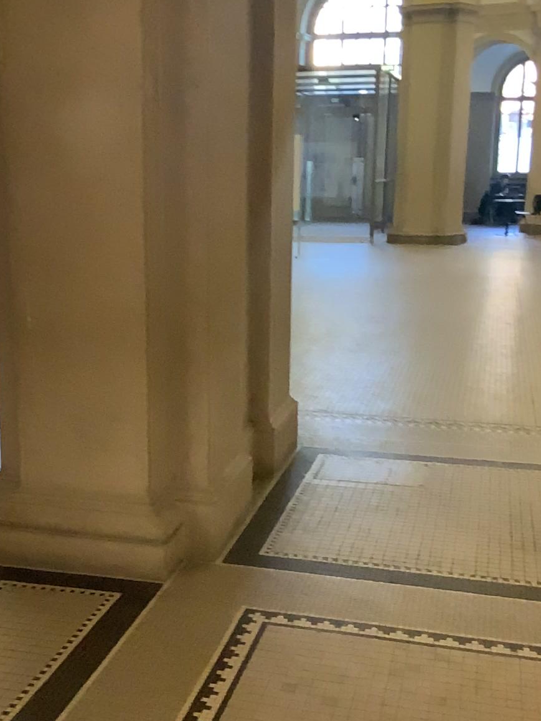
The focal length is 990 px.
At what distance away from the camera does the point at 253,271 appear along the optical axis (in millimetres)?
4060

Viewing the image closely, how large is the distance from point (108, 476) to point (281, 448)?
1.10 m

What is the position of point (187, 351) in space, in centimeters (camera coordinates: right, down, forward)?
(-33, -4, 389)

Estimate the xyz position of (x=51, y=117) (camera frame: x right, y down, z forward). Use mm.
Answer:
(-771, -858, 3493)

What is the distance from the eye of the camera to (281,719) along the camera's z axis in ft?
9.01

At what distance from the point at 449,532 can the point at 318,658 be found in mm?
1267

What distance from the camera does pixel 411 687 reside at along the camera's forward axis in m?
2.94

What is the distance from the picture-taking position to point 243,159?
3930mm

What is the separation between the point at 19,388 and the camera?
3728mm

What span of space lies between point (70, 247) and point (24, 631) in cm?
135

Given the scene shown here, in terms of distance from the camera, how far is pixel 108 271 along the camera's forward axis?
3.58m

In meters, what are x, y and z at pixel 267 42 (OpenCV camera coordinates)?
(-0.02, -1.23, 3.87)

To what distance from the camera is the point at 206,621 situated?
131 inches

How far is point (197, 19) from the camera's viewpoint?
12.2 feet

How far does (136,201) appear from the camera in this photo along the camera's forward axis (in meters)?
3.56
